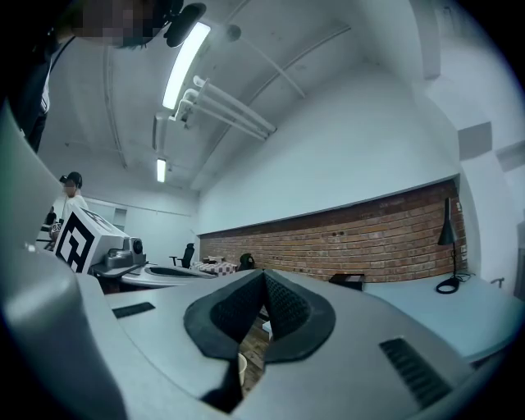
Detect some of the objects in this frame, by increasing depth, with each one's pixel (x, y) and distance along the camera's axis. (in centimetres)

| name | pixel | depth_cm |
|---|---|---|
| white ceiling pipe | [244, 108] | 138.8 |
| black backpack | [247, 261] | 151.6 |
| checkered cloth | [223, 268] | 190.4 |
| fluorescent ceiling light | [161, 163] | 226.9 |
| black office chair | [189, 250] | 304.1 |

